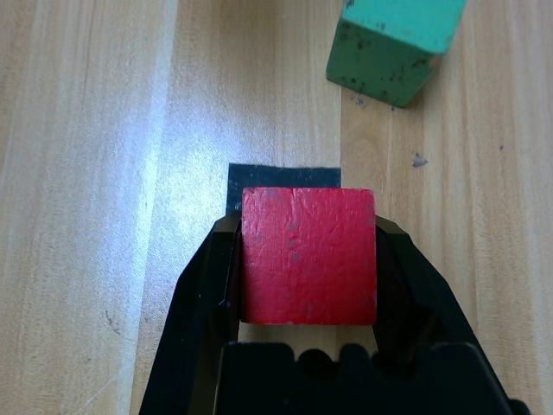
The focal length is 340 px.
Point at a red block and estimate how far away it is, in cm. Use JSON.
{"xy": [309, 254], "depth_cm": 10.3}
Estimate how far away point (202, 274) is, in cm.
8.9
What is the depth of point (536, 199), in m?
0.143
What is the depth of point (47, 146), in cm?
15.1
